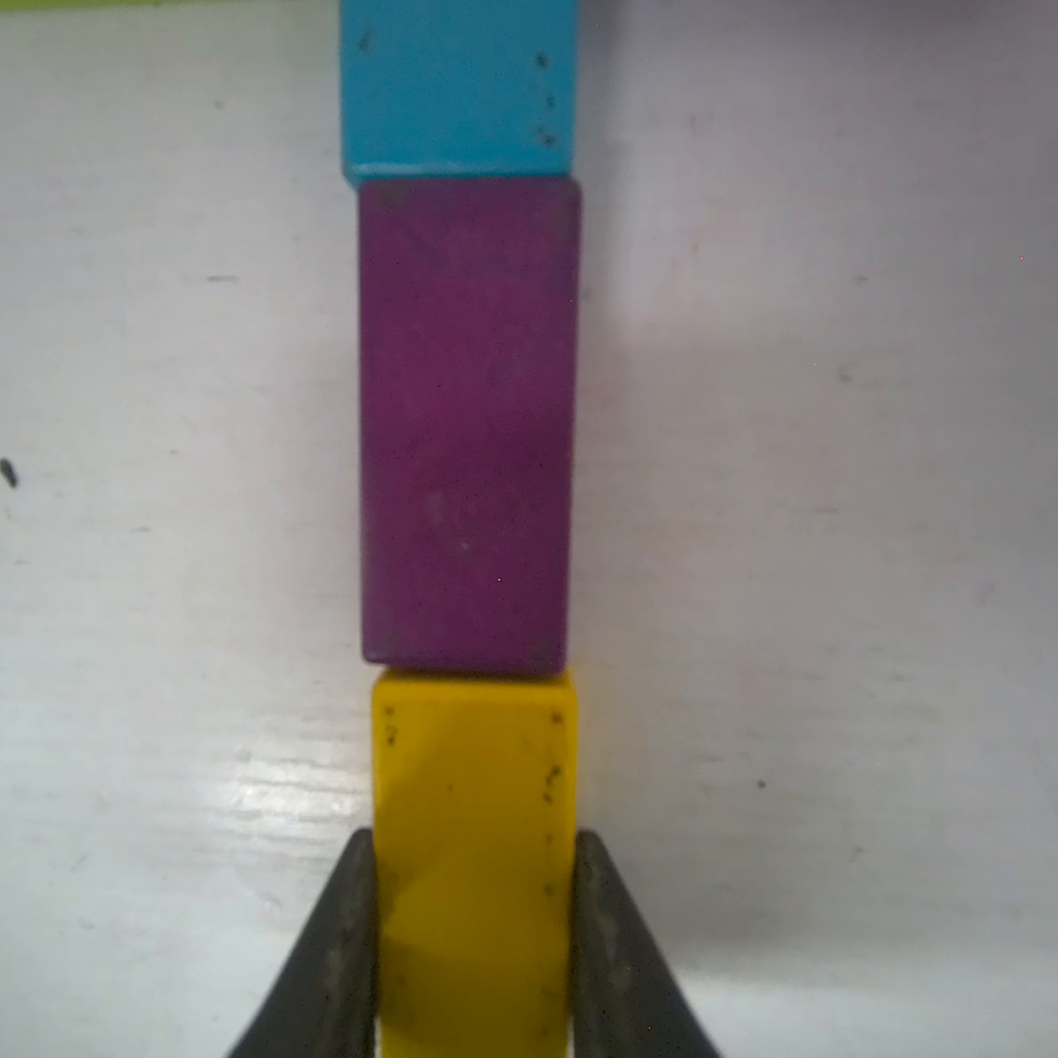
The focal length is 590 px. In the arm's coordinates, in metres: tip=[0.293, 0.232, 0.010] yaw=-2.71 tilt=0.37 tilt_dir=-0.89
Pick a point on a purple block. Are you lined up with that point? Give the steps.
Purple block: at (466, 420)
Spot straight below the gripper: (471, 863)
Offset right in the picture ≈ 0.000 m
Offset up in the picture ≈ 0.065 m
Picture right, in the arm's axes = (cos(yaw), sin(yaw)) = (cos(-2.71), sin(-2.71)) = (-0.908, -0.418)
Picture up, in the arm's axes = (-sin(yaw), cos(yaw)) = (0.418, -0.908)
Move = offset right × picture right + offset up × picture up = 0.000 × (-0.908, -0.418) + 0.065 × (0.418, -0.908) = (0.027, -0.059) m
New position = tip + move = (0.293, 0.232) + (0.027, -0.059) = (0.320, 0.173) m
Distance to move = √(0.027² + (-0.059)²) = 0.065 m
Lined up (within 0.02 m)? 0.065 ≥ 0.02, so no
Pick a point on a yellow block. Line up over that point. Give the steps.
Yellow block: at (475, 778)
Spot straight below the gripper: (471, 863)
Offset right in the picture ≈ 0.002 m
Offset up in the picture ≈ 0.020 m
Picture right, in the arm's axes = (cos(yaw), sin(yaw)) = (cos(-2.71), sin(-2.71)) = (-0.908, -0.418)
Picture up, in the arm's axes = (-sin(yaw), cos(yaw)) = (0.418, -0.908)
Move = offset right × picture right + offset up × picture up = 0.002 × (-0.908, -0.418) + 0.020 × (0.418, -0.908) = (0.007, -0.019) m
New position = tip + move = (0.293, 0.232) + (0.007, -0.019) = (0.300, 0.213) m
Distance to move = √(0.007² + (-0.019)²) = 0.02025 m
Lined up to begin with (within 0.02 m)? 0.02025 ≥ 0.02, so no
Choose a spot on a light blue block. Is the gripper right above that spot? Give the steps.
Light blue block: at (458, 85)
Spot straight below the gripper: (471, 863)
Offset right in the picture ≈ -0.001 m
Offset up in the picture ≈ 0.102 m
Picture right, in the arm's axes = (cos(yaw), sin(yaw)) = (cos(-2.71), sin(-2.71)) = (-0.908, -0.418)
Picture up, in the arm's axes = (-sin(yaw), cos(yaw)) = (0.418, -0.908)
Move = offset right × picture right + offset up × picture up = -0.001 × (-0.908, -0.418) + 0.102 × (0.418, -0.908) = (0.044, -0.092) m
New position = tip + move = (0.293, 0.232) + (0.044, -0.092) = (0.337, 0.140) m
Distance to move = √(0.044² + (-0.092)²) = 0.102 m
Lined up (within 0.02 m)? 0.102 ≥ 0.02, so no
